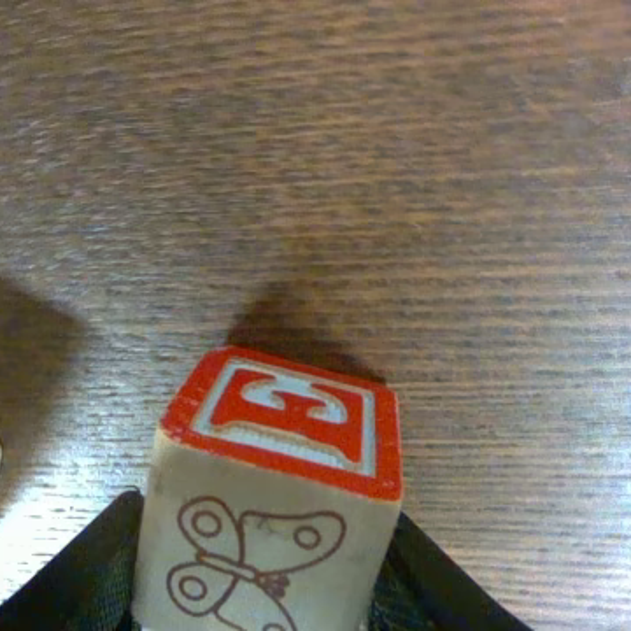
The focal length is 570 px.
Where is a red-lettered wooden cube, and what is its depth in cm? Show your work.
Pixel: (274, 488)
Endpoints: (150, 481), (394, 522)
Span in pixels = sqrt((394 - 150)^2 + (522 - 481)^2) = 247 px
Real span: about 3.0 cm
Depth = focal length * real span / span in pixels = 570 * 3.0 / 247 = 6.9 cm
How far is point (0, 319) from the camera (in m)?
0.103
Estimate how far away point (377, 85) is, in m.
0.078
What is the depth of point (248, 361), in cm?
8.8
